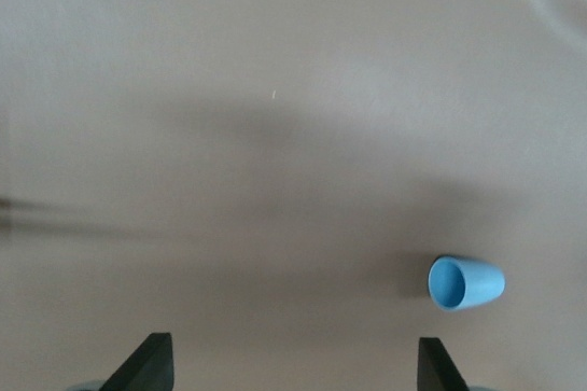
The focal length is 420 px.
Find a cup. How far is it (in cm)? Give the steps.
Pixel: (463, 283)
Edge pixels: (429, 282), (504, 282)
Size in pixels = 504 − 429 = 75 px
Actual size ≈ 12.1 cm
Depth = focal length × actual size ÷ size in pixels = 420 × 12.1 ÷ 75 = 67.8 cm
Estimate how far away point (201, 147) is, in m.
0.48
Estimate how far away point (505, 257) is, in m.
0.74
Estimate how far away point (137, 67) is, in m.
0.43
